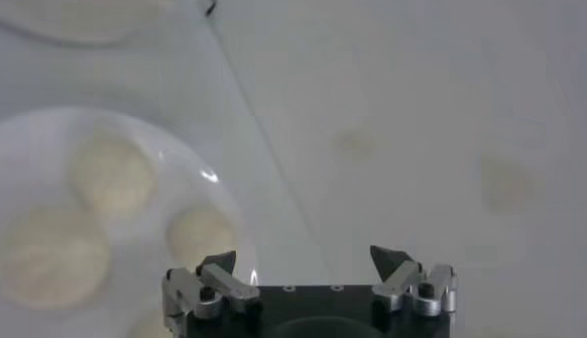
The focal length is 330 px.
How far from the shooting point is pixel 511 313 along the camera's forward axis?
1.693ft

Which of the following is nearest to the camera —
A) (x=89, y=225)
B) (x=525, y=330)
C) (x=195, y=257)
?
(x=89, y=225)

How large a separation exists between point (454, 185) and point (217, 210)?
0.366 m

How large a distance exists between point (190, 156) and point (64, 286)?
24.1cm

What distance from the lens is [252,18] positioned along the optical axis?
619 mm

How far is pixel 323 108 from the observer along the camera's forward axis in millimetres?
588

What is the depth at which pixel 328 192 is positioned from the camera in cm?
60.8

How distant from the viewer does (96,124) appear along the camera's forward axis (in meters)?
0.381

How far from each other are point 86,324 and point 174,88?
0.374 meters

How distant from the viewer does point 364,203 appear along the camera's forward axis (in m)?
0.584

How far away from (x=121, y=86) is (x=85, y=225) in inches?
8.56

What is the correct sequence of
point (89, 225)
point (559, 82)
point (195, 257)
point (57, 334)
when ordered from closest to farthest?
point (57, 334)
point (89, 225)
point (195, 257)
point (559, 82)

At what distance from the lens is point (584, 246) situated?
0.466m

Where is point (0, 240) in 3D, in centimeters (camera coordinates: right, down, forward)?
(-22.8, 5.6, 25.2)

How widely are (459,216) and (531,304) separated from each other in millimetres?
168

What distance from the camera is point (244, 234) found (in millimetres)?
492

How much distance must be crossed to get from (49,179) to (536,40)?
0.607 metres

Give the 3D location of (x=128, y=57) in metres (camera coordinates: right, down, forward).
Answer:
(-0.244, -0.165, 0.489)

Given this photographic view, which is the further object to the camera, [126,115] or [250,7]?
[250,7]

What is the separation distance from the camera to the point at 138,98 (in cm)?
46.1

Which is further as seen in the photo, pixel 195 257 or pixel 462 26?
pixel 462 26

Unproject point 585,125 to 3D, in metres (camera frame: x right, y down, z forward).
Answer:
(0.392, -0.058, 0.448)
